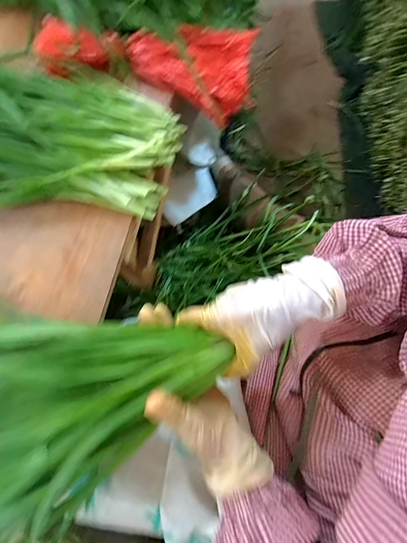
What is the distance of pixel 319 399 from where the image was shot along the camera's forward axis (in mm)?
304

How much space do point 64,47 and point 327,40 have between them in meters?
1.06

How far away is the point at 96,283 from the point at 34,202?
14.2 centimetres

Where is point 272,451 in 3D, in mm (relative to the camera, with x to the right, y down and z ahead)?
(86, 222, 334)

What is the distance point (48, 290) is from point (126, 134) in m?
0.23

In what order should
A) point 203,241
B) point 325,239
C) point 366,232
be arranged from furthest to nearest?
point 203,241, point 325,239, point 366,232

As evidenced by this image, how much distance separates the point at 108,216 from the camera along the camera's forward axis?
1.158 ft

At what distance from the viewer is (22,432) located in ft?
0.70

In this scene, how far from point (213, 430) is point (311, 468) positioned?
0.13 meters

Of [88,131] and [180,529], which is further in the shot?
[88,131]

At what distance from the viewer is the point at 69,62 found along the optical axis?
41.4 cm

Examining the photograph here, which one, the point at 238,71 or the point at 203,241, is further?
the point at 203,241

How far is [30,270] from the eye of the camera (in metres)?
0.34

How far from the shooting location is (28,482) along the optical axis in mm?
198

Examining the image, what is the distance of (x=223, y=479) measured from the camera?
0.791ft

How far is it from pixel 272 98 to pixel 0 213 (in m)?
0.96

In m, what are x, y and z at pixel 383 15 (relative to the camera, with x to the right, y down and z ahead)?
(0.478, -0.680, 0.717)

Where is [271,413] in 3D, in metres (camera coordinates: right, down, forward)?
(0.091, 0.189, 0.360)

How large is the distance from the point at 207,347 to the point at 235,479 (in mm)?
118

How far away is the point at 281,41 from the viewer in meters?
1.14

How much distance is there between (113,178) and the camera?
0.35 meters

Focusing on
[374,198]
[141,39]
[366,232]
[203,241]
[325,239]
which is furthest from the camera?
[374,198]

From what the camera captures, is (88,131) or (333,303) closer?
(333,303)
